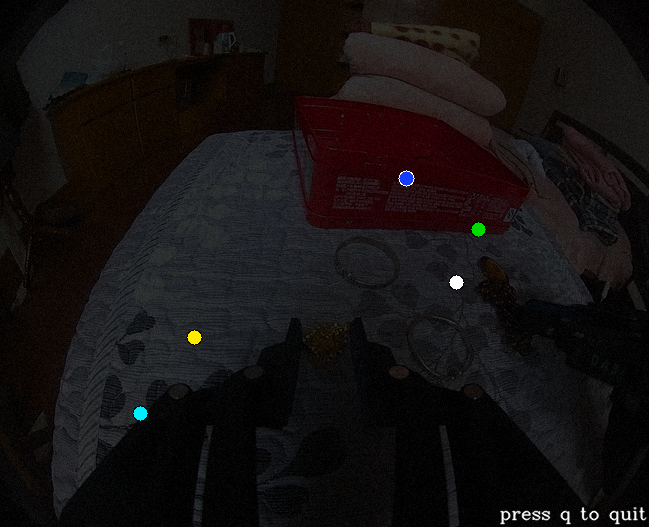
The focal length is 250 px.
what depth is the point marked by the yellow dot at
approx. 12.5 centimetres
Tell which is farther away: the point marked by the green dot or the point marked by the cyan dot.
the point marked by the green dot
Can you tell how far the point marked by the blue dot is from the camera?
approx. 17.5 centimetres
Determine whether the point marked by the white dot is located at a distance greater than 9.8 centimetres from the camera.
yes
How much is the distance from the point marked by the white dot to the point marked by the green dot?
approx. 9.3 centimetres
